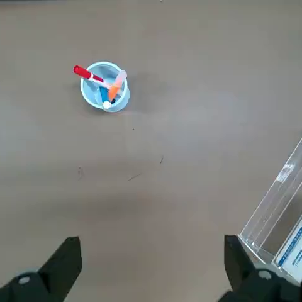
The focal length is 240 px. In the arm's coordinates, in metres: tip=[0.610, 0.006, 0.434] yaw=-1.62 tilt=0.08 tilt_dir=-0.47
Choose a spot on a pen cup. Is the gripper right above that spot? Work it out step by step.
Pen cup: at (105, 85)
Going straight down, the gripper lands at: (159, 167)
Offset right in the image ≈ -0.107 m
Offset up in the image ≈ 0.177 m
Image right, in the arm's axes = (cos(yaw), sin(yaw)) = (cos(-1.62), sin(-1.62)) = (-0.049, -0.999)
Image up, in the arm's axes = (-sin(yaw), cos(yaw)) = (0.999, -0.049)
Move = offset right × image right + offset up × image up = -0.107 × (-0.049, -0.999) + 0.177 × (0.999, -0.049) = (0.182, 0.098) m
Goal = tip + move = (0.610, 0.006) + (0.182, 0.098) = (0.792, 0.104) m
Distance to move = √(0.182² + 0.098²) = 0.207 m
Lined up (within 0.02 m)? 0.207 ≥ 0.02, so no
